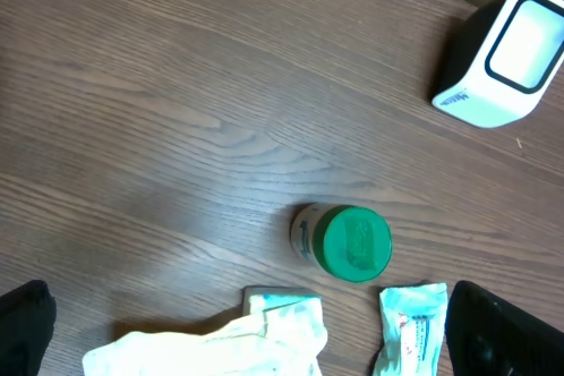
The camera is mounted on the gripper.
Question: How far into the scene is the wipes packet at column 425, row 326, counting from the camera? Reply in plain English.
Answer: The photo places the wipes packet at column 425, row 326 at a depth of 9.0 cm.

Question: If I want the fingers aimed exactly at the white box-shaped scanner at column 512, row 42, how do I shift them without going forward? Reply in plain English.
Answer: Aiming the tool tip at the white box-shaped scanner at column 512, row 42 without moving forward requires 28.0 cm right and 2.9 cm up.

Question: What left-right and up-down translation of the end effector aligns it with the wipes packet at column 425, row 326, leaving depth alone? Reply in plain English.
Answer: To line the gripper up with the wipes packet at column 425, row 326, it should move 4.8 cm right and 0.1 cm down.

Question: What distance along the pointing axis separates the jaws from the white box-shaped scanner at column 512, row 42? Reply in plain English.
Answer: Ignoring sideways offset, the white box-shaped scanner at column 512, row 42 is ahead of the fingertips along the approach axis by 31.6 cm.

